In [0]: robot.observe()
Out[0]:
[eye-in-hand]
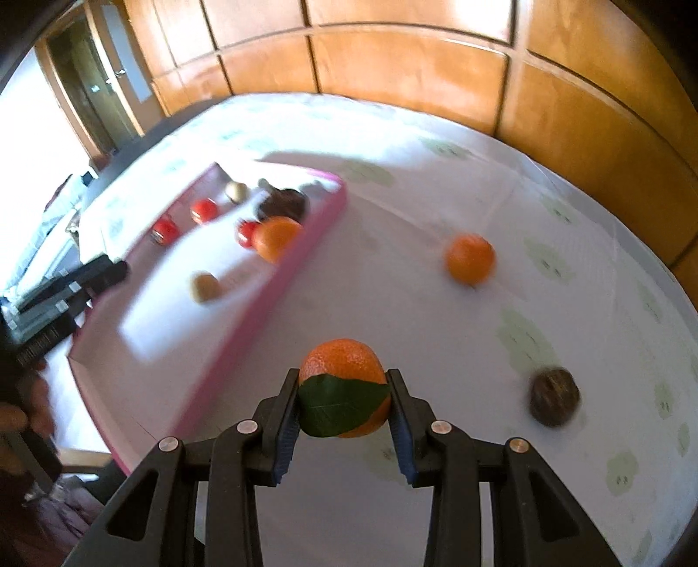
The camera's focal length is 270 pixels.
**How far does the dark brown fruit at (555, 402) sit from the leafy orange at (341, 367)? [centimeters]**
15.1 centimetres

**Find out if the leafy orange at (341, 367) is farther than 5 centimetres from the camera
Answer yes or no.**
Yes

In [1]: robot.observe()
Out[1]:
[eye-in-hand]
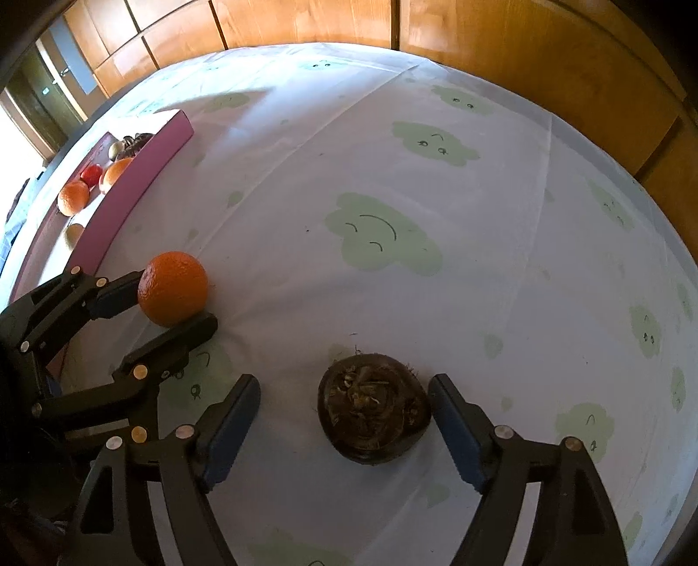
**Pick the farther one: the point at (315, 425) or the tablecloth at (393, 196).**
The tablecloth at (393, 196)

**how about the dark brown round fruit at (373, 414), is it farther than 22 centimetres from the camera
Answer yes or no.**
No

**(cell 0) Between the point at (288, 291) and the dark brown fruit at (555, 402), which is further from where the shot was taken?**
The point at (288, 291)

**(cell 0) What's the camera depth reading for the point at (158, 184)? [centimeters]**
34.1 centimetres

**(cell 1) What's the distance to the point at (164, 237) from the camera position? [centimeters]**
14.7 centimetres

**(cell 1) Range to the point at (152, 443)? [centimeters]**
6.1 centimetres

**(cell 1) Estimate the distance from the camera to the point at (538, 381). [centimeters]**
11.0 centimetres

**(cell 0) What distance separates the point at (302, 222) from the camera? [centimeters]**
23.2 centimetres

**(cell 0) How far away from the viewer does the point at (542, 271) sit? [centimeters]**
19.6 centimetres

